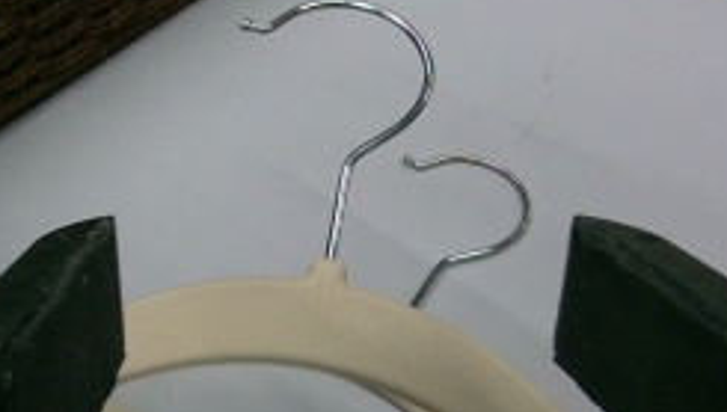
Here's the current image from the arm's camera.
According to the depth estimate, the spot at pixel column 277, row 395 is 7.7 inches from the camera.
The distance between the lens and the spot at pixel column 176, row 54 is 12.2 inches.
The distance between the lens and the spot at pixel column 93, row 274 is 3.3 inches.
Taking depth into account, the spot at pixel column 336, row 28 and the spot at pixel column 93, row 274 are 9.8 inches apart.
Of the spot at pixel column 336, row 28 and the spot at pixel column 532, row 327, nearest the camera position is the spot at pixel column 532, row 327.
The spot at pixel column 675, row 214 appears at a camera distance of 9.1 inches.
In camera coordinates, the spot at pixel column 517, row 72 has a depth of 11.2 inches.
